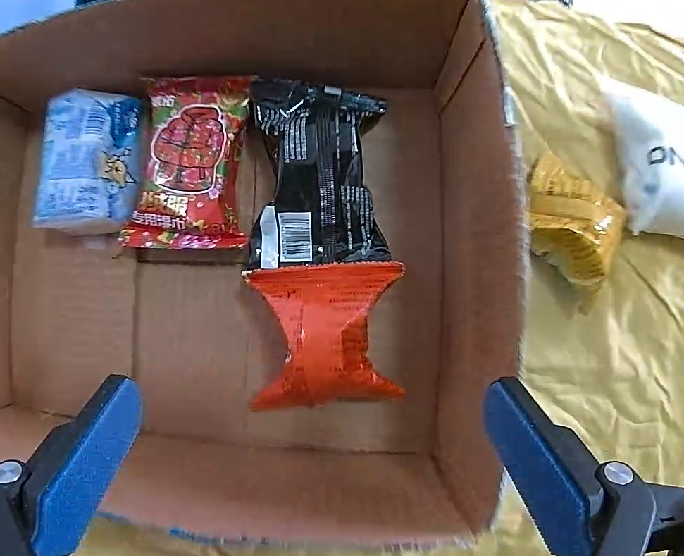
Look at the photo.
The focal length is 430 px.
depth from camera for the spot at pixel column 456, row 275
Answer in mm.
230

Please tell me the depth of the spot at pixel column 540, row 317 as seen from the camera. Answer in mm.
259

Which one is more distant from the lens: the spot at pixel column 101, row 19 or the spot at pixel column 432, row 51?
spot at pixel column 432, row 51

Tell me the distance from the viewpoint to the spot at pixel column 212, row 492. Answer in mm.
185

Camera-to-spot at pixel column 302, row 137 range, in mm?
228

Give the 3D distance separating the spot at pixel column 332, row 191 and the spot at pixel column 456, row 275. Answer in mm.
81

